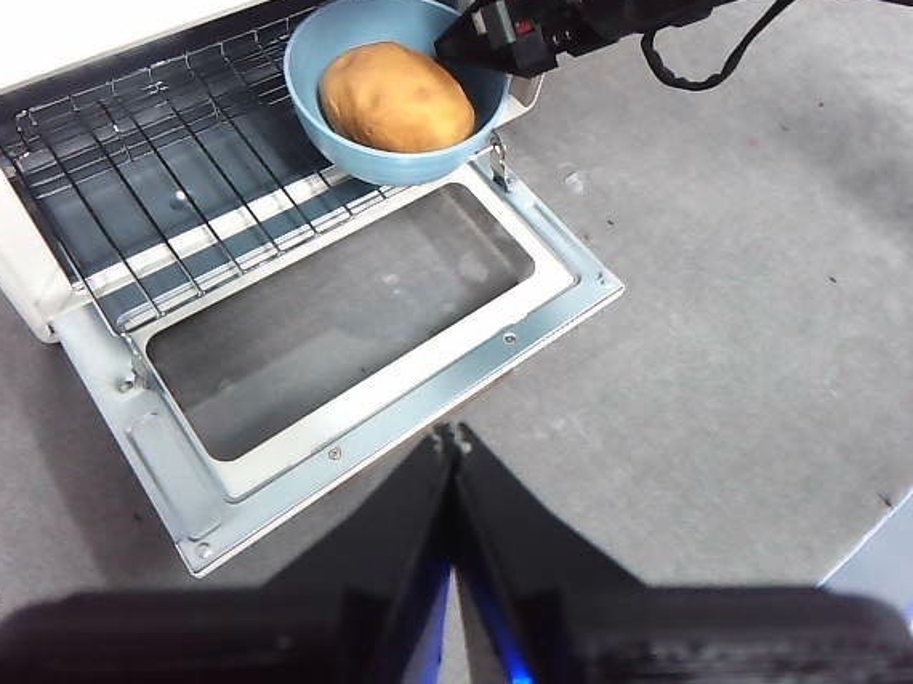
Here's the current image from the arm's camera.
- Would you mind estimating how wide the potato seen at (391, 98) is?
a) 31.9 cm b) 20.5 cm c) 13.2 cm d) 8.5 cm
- d)
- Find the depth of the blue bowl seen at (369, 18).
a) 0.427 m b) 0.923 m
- a)
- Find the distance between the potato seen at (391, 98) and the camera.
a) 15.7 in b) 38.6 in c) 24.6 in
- a)
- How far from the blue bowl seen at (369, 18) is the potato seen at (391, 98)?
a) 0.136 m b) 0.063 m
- b)
